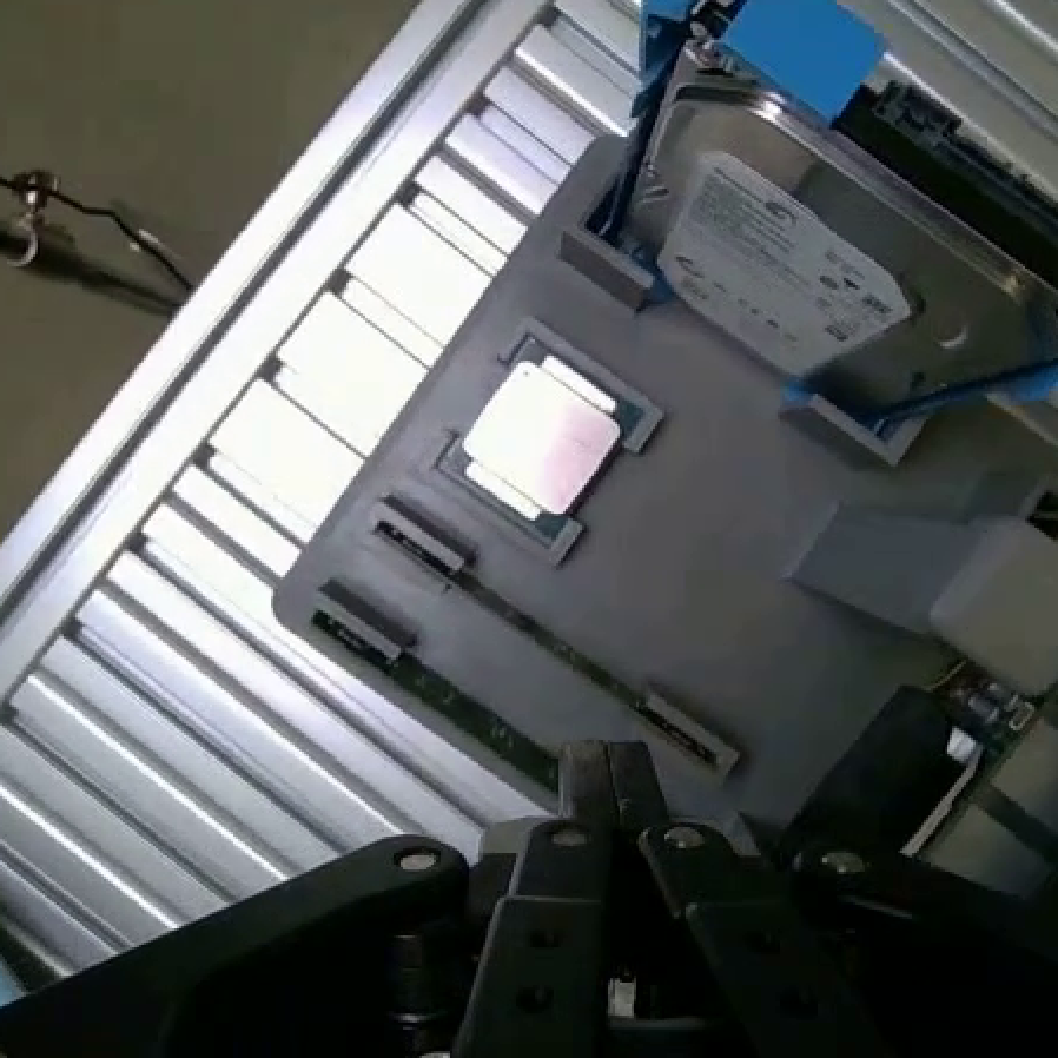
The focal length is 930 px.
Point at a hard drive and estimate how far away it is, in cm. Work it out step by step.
Location: (821, 236)
Opposite edges: (666, 100), (1030, 363)
Span in the image = √((1030 - 666)² + (363 - 100)²) = 449 px
True span ≈ 9.6 cm
Depth = focal length × true span / span in the image = 930 × 9.6 / 449 = 19.9 cm
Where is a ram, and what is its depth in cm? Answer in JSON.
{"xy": [557, 651], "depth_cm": 32.3}
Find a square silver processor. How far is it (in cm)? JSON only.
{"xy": [540, 437], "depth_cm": 30.9}
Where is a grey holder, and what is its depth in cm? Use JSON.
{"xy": [724, 531], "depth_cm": 32.3}
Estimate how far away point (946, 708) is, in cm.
27.3
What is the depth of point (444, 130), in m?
0.330
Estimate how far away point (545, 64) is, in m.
0.328
